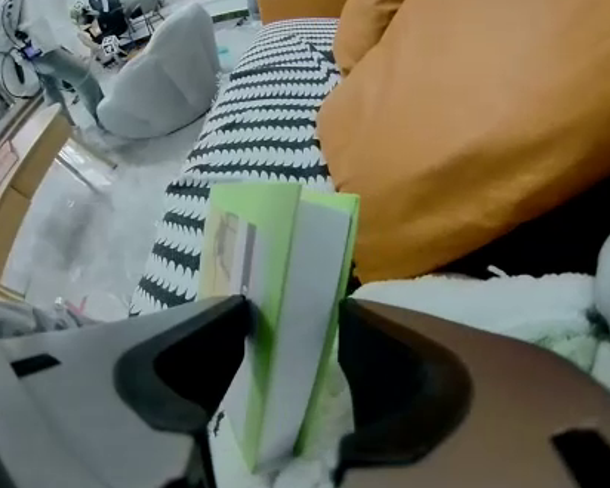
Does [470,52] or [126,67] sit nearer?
[470,52]

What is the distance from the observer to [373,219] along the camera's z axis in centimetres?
20.2

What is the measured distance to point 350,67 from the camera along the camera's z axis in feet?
1.14

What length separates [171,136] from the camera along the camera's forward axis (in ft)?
3.09

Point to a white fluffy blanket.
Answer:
(484,311)

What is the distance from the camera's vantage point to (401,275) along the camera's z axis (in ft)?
0.68

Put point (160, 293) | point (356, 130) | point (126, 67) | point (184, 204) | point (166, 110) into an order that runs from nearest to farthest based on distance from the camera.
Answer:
point (356, 130), point (160, 293), point (184, 204), point (126, 67), point (166, 110)

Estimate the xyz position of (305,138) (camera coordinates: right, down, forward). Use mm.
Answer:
(2, -186, 366)

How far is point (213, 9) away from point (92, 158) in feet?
6.89

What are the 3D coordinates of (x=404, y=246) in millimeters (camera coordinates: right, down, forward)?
(84, 4, 184)

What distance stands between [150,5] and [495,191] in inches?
128.45

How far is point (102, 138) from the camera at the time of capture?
3.437 ft

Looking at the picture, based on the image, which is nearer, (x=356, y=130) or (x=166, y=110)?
(x=356, y=130)

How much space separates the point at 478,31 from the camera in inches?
3.88

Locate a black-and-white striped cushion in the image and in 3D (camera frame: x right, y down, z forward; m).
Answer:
[262,114], at (-0.088, -0.266, 0.407)

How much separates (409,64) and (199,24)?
1.06 metres

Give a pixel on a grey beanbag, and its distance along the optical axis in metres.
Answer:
(165, 70), 0.632 metres

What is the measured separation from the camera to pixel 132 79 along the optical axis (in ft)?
1.91

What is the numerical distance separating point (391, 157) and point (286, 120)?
0.970 feet

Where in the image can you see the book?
(268, 262)

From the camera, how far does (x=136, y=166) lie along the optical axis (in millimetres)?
898
